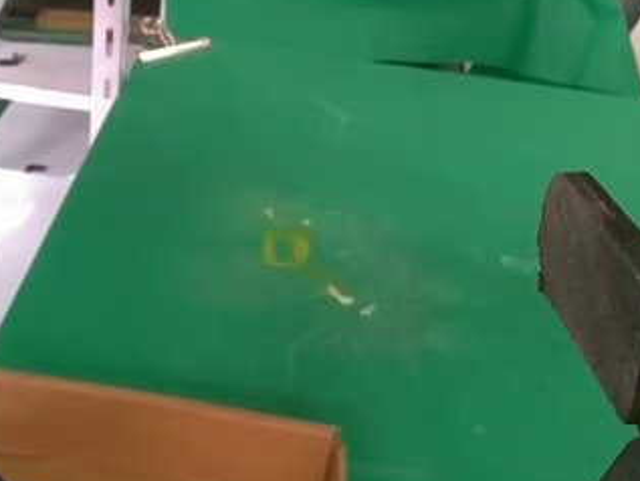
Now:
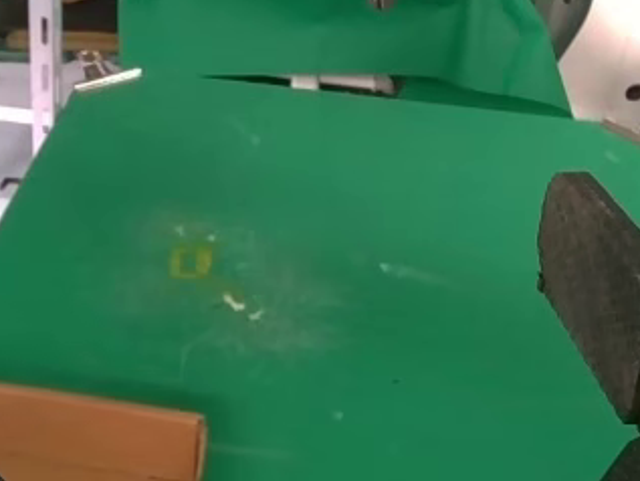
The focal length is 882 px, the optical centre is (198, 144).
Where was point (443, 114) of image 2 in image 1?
[545, 95]
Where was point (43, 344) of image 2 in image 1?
[127, 338]
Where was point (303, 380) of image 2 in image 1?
[432, 388]
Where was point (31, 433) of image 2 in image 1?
[127, 444]
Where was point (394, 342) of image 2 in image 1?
[530, 346]
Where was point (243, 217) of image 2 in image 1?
[339, 200]
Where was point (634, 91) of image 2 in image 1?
out of view
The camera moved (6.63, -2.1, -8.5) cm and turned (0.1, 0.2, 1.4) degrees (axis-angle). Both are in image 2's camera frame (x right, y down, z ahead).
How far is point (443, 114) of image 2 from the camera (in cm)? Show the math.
Same point in image 1: (545, 95)
Lens distortion: small
With the camera's turn undone = (545, 95) rotated by (-0.1, -0.2, -1.4) degrees = (540, 88)
Shift in x = 540 - 443 = 97 px
Pixels from centre = 540 - 198 = 342 px
Depth = (focal length * move right - pixels from centre * move ahead) / shift = (882 * 6.63 - 342 * (-8.5)) / 97 = (5847.66 - (-2907)) / 97 = 8754.66 / 97 = 90.3 cm
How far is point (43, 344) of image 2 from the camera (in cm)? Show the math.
Same point in image 1: (127, 338)
Lens distortion: small
With the camera's turn undone = (127, 338) rotated by (-0.1, -0.2, -1.4) degrees = (129, 341)
Shift in x = 129 - 43 = 86 px
Pixels from centre = 129 - 198 = -69 px
Depth = (focal length * move right - pixels from centre * move ahead) / shift = (882 * 6.63 - (-69) * (-8.5)) / 86 = (5847.66 - 586.5) / 86 = 5261.16 / 86 = 61.2 cm
